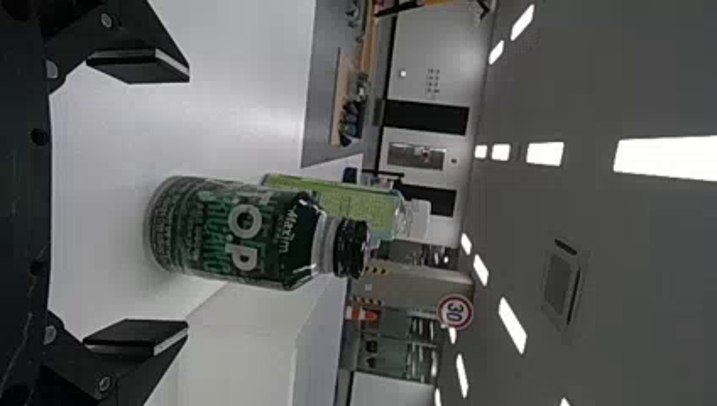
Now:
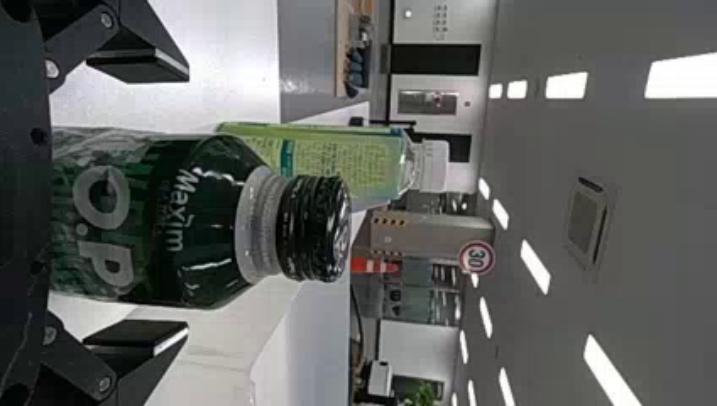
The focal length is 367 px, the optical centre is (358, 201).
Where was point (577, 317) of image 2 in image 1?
[551, 379]
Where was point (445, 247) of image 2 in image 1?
[425, 300]
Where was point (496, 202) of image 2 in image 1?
[477, 257]
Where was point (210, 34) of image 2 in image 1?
[266, 111]
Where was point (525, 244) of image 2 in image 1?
[503, 301]
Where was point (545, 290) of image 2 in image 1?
[521, 349]
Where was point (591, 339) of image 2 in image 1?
[564, 401]
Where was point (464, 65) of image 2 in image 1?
[452, 124]
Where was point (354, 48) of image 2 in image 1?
[350, 101]
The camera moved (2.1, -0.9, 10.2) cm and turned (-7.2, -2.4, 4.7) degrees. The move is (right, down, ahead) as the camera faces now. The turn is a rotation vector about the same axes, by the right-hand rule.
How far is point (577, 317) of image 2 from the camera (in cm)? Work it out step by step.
In image 1: (551, 379)
Lens distortion: small
With the camera's turn undone = (551, 379) rotated by (7.2, 2.4, -4.7) degrees = (573, 312)
Parallax in y = 312 − 317 = -5 px, too small to triangulate
Depth ≈ 390.8 cm
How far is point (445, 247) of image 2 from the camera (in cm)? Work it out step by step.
In image 1: (425, 300)
Lens distortion: small
With the camera's turn undone = (425, 300) rotated by (7.2, 2.4, -4.7) degrees = (445, 246)
Parallax in y = 246 − 247 = -1 px, too small to triangulate
Depth ≈ 843.3 cm
